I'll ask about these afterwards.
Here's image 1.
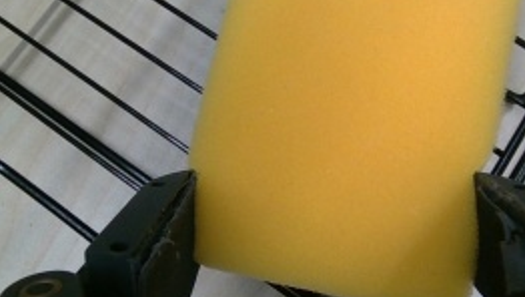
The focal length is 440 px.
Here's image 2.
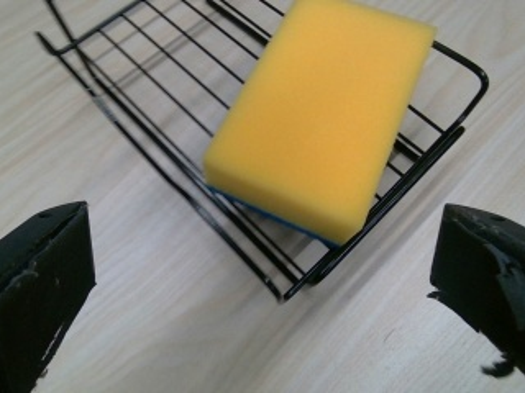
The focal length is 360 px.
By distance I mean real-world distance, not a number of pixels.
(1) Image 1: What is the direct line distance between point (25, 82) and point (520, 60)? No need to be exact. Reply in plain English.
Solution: 200 millimetres or so.
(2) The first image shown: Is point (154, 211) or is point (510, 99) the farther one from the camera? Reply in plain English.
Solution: It would be point (510, 99).
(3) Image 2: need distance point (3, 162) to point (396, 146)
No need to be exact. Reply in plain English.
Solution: roughly 246 millimetres
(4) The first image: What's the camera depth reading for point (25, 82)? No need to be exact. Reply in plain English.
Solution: I'd say 187 millimetres.
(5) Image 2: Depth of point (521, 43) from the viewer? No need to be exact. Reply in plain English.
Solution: About 260 millimetres from the camera.
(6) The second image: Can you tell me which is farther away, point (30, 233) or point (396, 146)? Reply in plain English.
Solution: Point (396, 146) is further.
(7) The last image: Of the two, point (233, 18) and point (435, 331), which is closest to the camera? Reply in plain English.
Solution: Closer: point (435, 331)
